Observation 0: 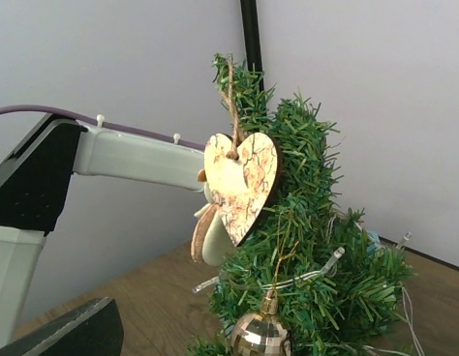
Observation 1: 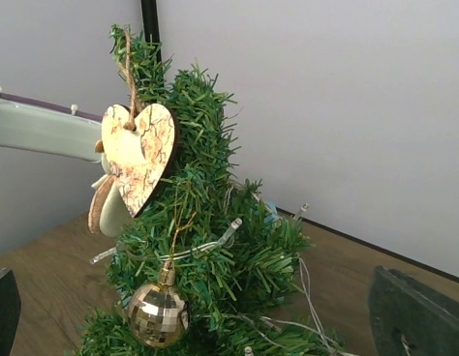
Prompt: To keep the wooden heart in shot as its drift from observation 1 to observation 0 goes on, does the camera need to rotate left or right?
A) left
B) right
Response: B

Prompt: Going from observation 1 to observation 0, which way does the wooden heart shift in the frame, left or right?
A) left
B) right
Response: B

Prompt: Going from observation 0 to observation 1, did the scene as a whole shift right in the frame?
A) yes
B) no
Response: B

